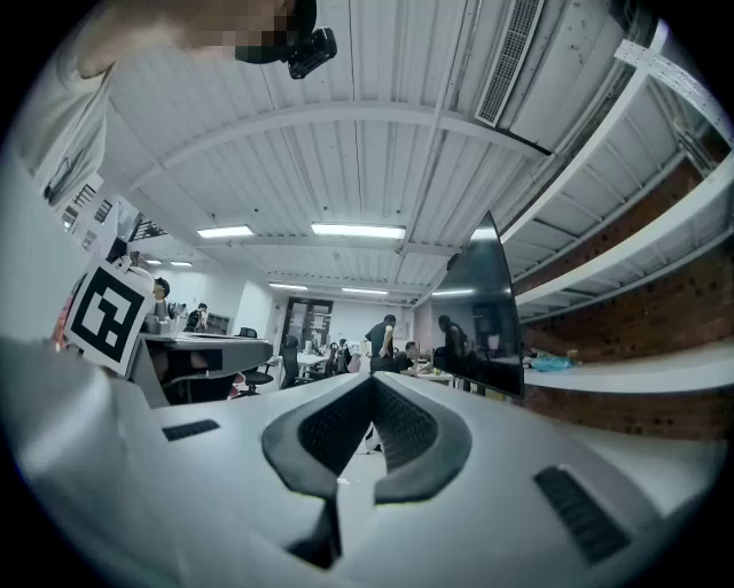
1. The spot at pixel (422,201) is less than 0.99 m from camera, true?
No.
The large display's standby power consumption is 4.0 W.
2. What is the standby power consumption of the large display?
4.0 W
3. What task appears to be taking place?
Apparently handling or setting up a gripper
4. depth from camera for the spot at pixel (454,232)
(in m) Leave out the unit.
2.47
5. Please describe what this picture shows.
The picture is a fisheye view over the dark, textured fingers of a gripper in an office with a white corrugated ceiling, desks, several people, a large dark screen and a brick wall with white shelving.
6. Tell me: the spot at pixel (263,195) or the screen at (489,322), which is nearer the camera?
screen at (489,322)
